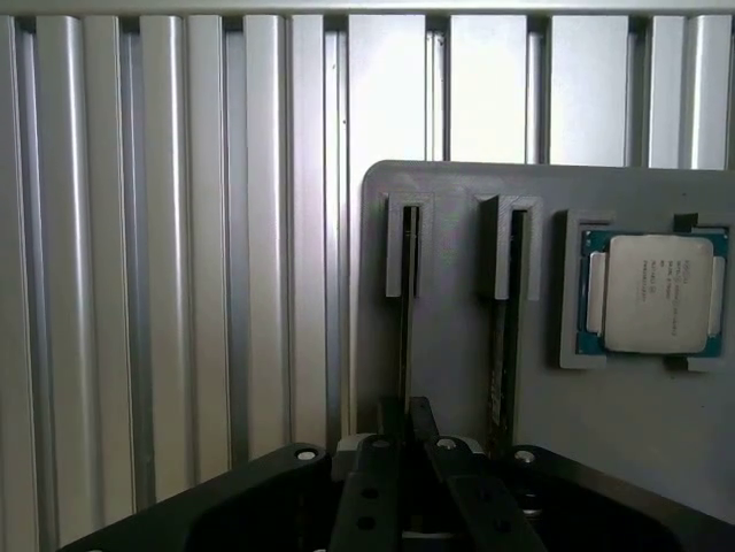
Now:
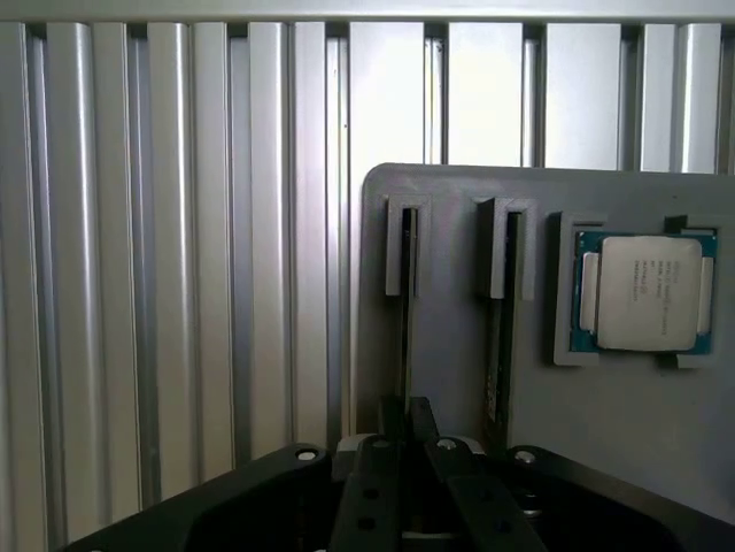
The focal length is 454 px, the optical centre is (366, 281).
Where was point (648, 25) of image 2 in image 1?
[656, 18]
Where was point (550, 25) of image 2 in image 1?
[555, 18]
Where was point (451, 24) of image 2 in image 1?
[453, 17]
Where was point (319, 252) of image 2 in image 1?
[318, 251]
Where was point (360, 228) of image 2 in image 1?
[359, 227]
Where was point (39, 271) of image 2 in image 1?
[30, 272]
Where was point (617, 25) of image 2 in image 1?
[624, 18]
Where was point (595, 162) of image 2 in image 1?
[601, 157]
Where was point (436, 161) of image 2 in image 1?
[438, 158]
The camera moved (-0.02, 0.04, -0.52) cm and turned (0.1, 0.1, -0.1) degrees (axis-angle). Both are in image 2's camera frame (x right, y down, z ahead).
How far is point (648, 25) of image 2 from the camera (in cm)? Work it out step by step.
Match in image 1: (656, 18)
Lens distortion: small
With the camera's turn undone = (656, 18) rotated by (-0.1, -0.1, 0.1) degrees = (655, 20)
Parallax in x = 655 - 648 = 7 px, too small to triangulate
Depth ≈ 18.0 cm
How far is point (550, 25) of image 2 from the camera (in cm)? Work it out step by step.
Match in image 1: (555, 18)
Lens distortion: small
With the camera's turn undone = (555, 18) rotated by (-0.1, -0.1, 0.1) degrees = (554, 20)
Parallax in y = 20 - 25 = -5 px, too small to triangulate
Depth ≈ 18.0 cm
